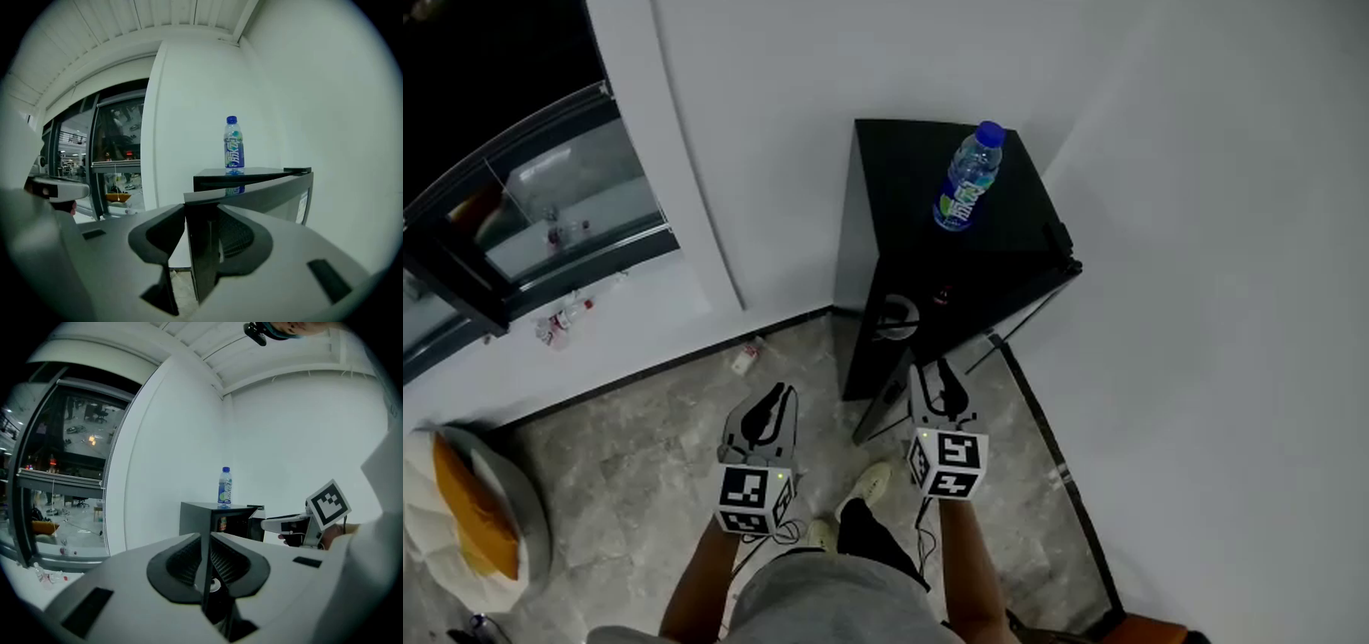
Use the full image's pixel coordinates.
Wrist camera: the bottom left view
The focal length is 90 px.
[request] Let me know the depth of point <188, 473>.
[reply] ~28 in.
[request] So how far away from us is point <131, 522> in this picture?
[reply] ~17 in.
[request] Would you say the bottle located at <224, 486> is behind point <225, 456>, depth-wise, from the camera's view?
[reply] No.
[request] Which is nearer in depth, the fridge located at <194, 517> or point <185, 418>?
[reply] The fridge located at <194, 517>.
[request] Compute the norm of the vector from the fridge located at <194, 517> to the bottle located at <224, 486>.
[reply] ~8 in.
[request] Estimate the camera's range to point <171, 472>.
[reply] ~24 in.
